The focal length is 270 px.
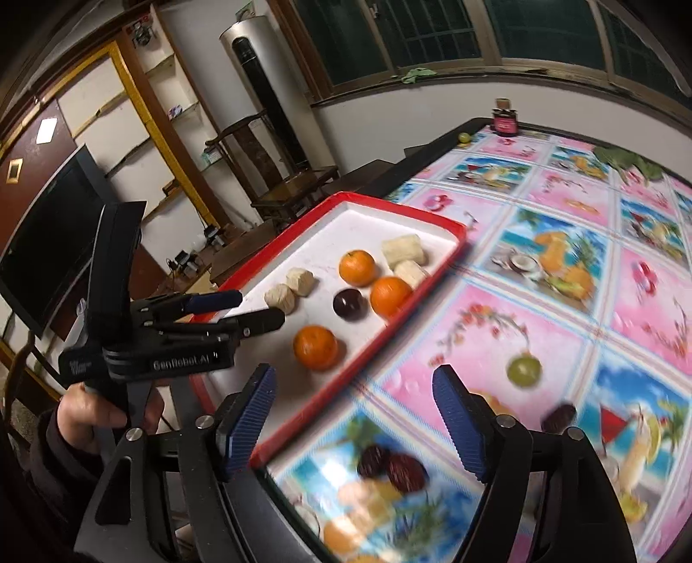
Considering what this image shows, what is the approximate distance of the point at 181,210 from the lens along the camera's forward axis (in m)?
1.59

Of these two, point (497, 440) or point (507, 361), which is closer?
point (497, 440)

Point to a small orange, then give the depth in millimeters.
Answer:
[315,348], 205 millimeters

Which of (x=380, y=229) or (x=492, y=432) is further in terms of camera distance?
(x=380, y=229)

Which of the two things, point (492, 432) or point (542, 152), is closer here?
point (492, 432)

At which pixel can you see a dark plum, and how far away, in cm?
(348, 304), 23.5 cm

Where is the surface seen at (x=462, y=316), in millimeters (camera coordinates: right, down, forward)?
(94, 16, 216)

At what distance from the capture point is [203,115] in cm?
131.3

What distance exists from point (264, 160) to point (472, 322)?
168.6cm

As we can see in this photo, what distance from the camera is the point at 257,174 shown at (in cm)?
149.9

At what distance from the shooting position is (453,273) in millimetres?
251

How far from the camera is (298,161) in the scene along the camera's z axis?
1.66 m

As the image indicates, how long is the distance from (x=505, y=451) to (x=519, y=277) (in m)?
0.21

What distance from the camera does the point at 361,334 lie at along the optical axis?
23.6cm

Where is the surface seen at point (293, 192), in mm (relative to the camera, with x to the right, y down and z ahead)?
(-340, -601, 1402)

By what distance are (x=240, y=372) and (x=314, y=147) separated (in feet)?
6.32

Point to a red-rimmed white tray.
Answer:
[450,256]

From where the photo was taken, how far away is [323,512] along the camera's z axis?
5.63 inches

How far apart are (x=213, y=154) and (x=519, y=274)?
1.98 metres

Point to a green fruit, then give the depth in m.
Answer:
(523, 368), 0.150 m

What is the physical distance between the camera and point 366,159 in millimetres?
1799
